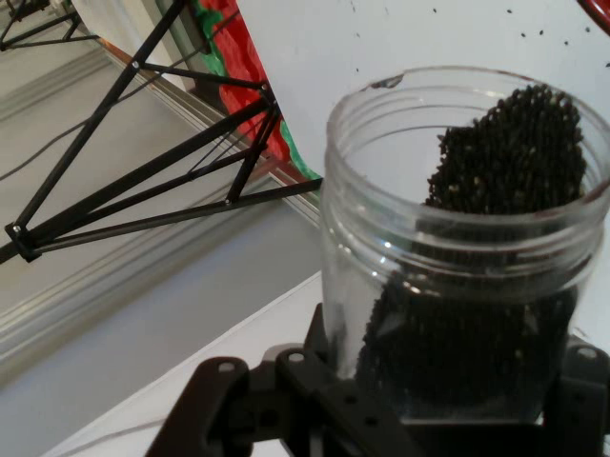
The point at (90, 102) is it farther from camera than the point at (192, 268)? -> Yes.
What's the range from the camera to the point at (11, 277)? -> 44.8 inches.
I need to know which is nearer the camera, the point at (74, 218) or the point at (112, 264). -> The point at (74, 218).
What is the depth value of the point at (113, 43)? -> 73.9 inches.
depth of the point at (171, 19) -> 32.6 inches.
